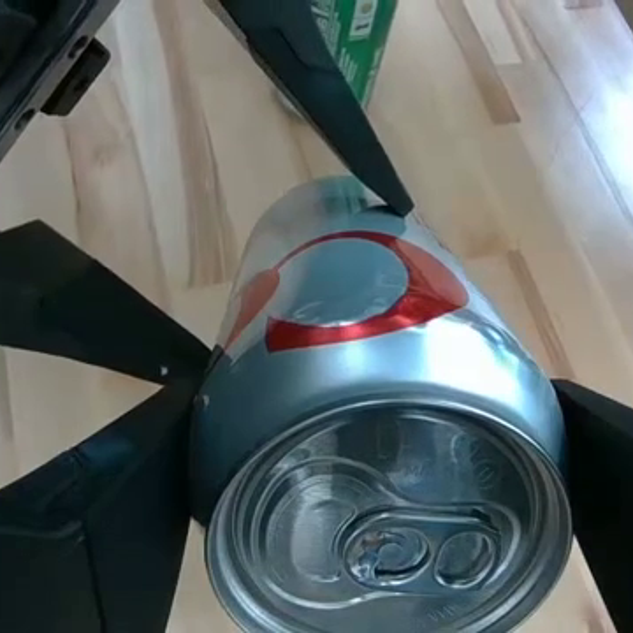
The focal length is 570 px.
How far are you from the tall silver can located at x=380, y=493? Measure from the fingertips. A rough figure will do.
3 centimeters
